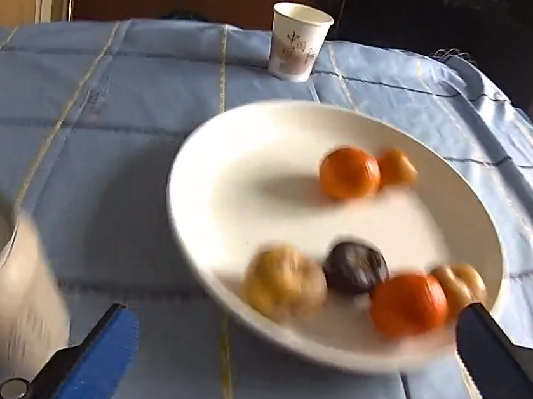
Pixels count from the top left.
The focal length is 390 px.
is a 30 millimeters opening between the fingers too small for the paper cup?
Yes
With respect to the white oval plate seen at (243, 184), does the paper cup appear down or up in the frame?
Up
